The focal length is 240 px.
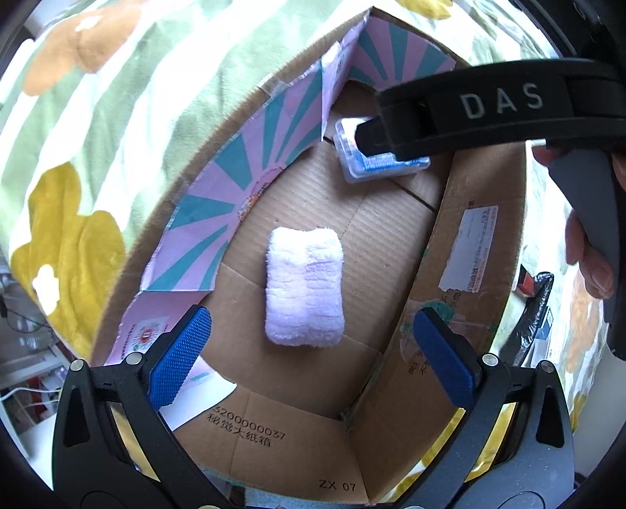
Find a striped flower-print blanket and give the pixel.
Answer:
(117, 97)

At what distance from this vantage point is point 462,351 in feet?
0.24

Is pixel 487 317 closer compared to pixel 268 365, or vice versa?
pixel 487 317

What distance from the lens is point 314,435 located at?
15.5 centimetres

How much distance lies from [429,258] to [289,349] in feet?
0.48

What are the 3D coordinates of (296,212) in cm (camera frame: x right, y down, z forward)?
(-1.5, -3.4, 20.0)

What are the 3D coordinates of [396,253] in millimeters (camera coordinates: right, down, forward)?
(74, 1, 209)

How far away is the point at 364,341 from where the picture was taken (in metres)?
0.20

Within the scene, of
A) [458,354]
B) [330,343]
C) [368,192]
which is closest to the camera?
[458,354]

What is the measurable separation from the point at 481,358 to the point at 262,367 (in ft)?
0.56

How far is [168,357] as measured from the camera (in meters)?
0.07

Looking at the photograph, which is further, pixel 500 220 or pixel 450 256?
pixel 450 256

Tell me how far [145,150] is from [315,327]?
223 mm

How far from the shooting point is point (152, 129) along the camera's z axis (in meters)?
0.17

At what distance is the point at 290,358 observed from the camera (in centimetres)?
19.1

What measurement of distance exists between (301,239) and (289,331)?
0.211 ft

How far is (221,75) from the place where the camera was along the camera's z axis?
17.8cm

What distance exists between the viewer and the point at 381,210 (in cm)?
20.8
